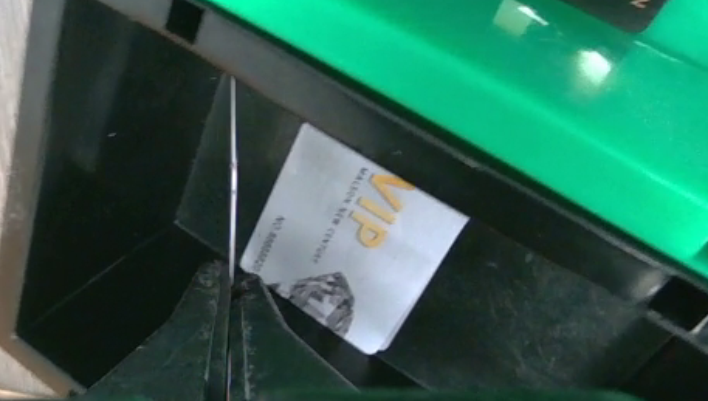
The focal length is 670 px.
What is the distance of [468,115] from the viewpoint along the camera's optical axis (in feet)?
0.33

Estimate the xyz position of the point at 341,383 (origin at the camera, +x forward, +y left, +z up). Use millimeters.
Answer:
(87, 2, -24)

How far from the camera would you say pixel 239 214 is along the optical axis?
8.63 inches

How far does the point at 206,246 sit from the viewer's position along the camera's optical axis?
0.751ft

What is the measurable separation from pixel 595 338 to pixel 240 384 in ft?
0.44

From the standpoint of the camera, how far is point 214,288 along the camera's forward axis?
128 mm

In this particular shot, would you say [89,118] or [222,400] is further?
[89,118]

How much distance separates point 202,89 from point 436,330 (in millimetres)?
101

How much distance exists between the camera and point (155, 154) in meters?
0.19

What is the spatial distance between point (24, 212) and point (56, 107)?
1.18 inches

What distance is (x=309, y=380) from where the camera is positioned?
0.09 meters

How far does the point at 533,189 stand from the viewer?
0.10 m

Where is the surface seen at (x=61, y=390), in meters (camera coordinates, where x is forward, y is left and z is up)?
(0.169, 0.078, -0.051)

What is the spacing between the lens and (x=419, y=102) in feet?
0.34

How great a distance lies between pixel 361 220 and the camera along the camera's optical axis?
20.4 cm

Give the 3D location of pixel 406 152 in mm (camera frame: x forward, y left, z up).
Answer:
(107, -8, 7)

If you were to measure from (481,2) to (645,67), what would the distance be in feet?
0.12

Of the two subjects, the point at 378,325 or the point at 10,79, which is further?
the point at 10,79

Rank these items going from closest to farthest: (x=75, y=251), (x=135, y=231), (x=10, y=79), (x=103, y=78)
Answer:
(x=103, y=78) → (x=75, y=251) → (x=135, y=231) → (x=10, y=79)

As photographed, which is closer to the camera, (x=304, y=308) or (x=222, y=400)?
(x=222, y=400)

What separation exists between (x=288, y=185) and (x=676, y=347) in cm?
11.2

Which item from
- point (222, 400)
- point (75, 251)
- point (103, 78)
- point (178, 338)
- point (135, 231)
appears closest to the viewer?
point (222, 400)

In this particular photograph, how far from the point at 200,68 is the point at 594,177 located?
0.405ft
